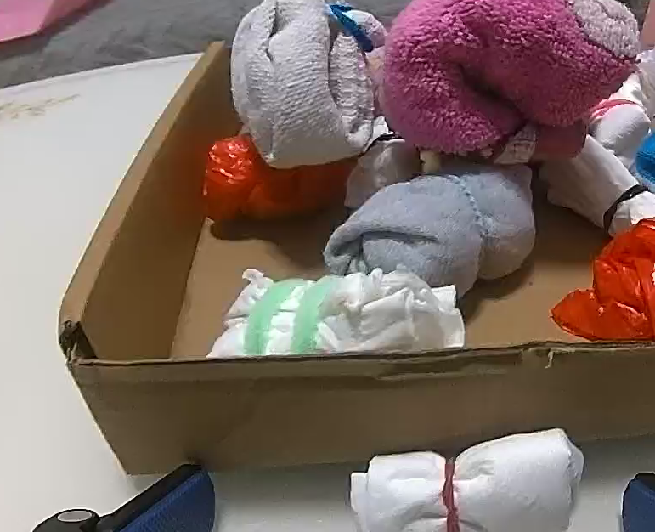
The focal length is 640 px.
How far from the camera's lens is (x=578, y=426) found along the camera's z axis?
135 millimetres

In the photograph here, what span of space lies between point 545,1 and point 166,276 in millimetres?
143

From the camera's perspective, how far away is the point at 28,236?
0.27 m

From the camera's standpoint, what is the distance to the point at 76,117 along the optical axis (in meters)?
0.39

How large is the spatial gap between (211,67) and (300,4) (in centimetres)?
9.8

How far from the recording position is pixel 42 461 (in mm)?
170

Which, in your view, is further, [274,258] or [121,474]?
[274,258]

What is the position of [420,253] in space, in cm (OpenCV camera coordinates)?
(2.6, -0.3, 17.6)

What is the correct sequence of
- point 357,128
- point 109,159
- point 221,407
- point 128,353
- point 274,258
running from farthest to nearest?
point 109,159, point 274,258, point 357,128, point 128,353, point 221,407

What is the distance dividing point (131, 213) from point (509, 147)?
116mm

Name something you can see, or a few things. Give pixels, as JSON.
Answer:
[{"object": "red band", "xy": [449, 495]}]

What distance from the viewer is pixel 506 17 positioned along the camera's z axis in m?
0.17

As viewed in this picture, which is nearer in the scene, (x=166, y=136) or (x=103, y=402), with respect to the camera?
(x=103, y=402)

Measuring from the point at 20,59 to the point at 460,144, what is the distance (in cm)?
107.8

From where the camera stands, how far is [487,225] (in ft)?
0.61

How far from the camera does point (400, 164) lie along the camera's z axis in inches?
8.10

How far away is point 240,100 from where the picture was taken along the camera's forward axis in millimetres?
199

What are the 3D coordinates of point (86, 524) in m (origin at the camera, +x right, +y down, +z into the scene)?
(-0.044, 0.043, 0.100)
